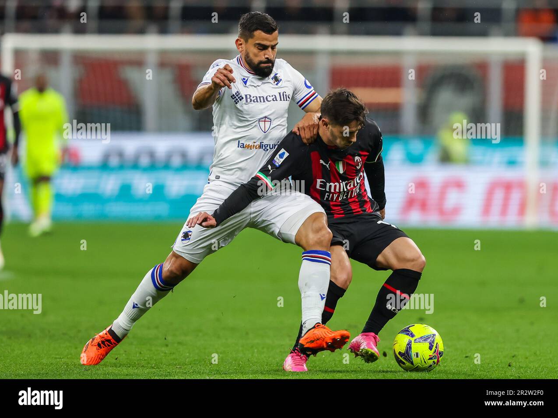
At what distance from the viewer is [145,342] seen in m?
7.07

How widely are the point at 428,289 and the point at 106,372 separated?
5312mm

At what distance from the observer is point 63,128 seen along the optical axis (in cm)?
1652

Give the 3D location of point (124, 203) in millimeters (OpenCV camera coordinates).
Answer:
(-3037, -99, 18007)

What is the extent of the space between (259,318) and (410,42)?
11.8m

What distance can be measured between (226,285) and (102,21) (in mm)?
10124

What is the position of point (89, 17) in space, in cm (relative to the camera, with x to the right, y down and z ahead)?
(-395, -400, 1909)

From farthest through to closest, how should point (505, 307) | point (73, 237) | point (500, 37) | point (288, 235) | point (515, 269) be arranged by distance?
point (500, 37) → point (73, 237) → point (515, 269) → point (505, 307) → point (288, 235)

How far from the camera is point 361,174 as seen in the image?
6225mm

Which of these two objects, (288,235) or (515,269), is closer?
(288,235)

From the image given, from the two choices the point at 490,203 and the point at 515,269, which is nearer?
the point at 515,269

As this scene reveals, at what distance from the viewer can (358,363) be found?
617 cm

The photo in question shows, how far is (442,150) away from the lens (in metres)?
17.9

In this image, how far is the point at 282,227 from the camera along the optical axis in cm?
587

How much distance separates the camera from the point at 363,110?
5.66 meters

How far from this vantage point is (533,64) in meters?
18.7

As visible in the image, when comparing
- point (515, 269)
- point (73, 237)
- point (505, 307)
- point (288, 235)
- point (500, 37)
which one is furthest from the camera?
point (500, 37)

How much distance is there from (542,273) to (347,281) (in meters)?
6.30

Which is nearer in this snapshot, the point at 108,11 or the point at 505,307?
the point at 505,307

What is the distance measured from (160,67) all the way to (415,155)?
5.59m

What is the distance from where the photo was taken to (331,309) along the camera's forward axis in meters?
6.08

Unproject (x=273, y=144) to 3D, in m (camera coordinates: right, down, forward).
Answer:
(-0.04, -0.44, 6.21)

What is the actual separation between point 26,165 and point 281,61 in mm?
11825
